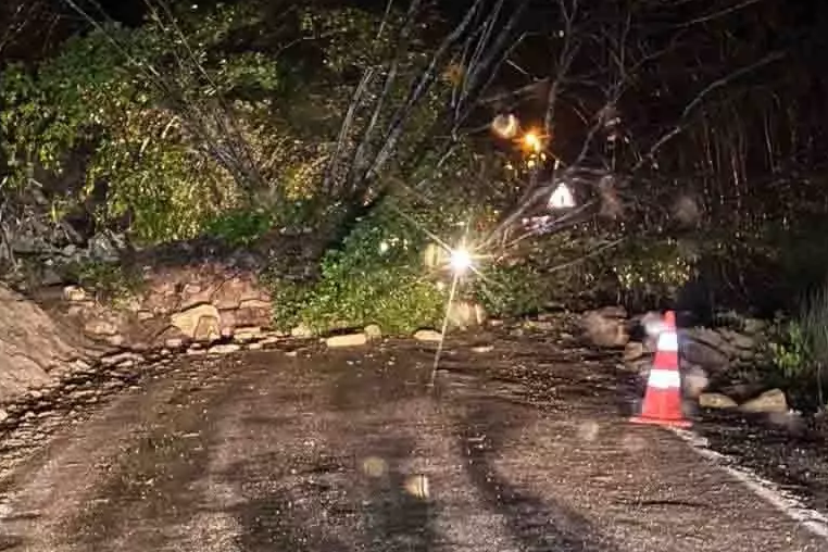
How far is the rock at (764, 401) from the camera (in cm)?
1000.8
